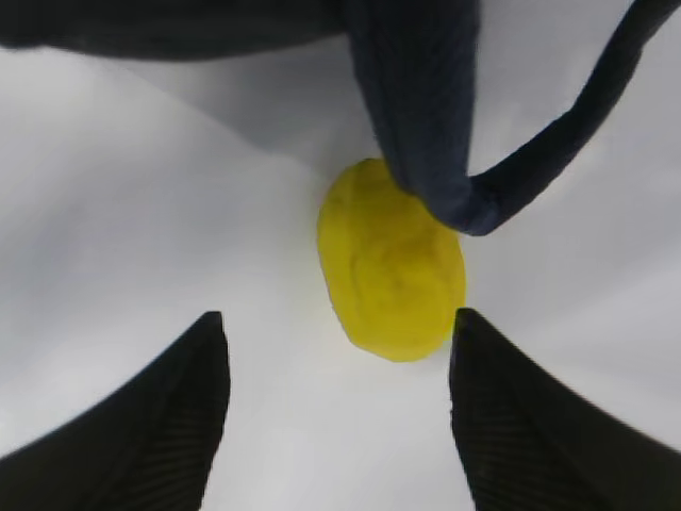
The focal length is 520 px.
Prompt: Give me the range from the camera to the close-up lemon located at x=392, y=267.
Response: 17.6 centimeters

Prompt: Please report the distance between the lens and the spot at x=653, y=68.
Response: 23.9 centimeters

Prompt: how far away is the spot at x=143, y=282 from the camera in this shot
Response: 20.9 centimeters

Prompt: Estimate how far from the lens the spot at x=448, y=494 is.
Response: 21.3 centimeters

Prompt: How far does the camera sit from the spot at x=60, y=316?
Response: 20.5 centimeters

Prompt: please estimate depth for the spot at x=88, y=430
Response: 7.5 centimeters

